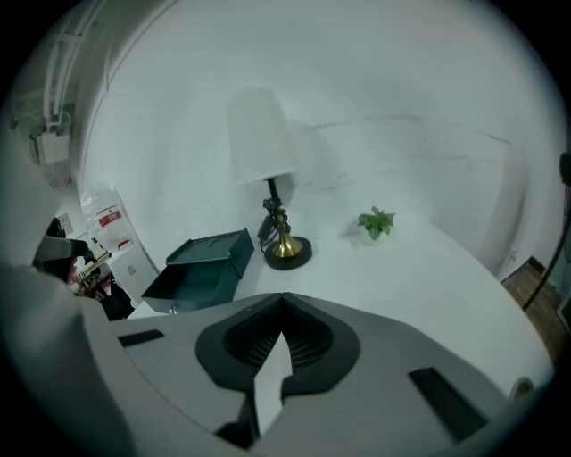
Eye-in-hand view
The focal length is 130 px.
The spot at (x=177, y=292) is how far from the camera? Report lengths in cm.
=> Approximately 31.5 cm
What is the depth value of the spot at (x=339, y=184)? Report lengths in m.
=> Approximately 0.351 m
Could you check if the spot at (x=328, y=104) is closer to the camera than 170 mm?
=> Nope
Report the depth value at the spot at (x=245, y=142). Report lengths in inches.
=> Approximately 8.9 in
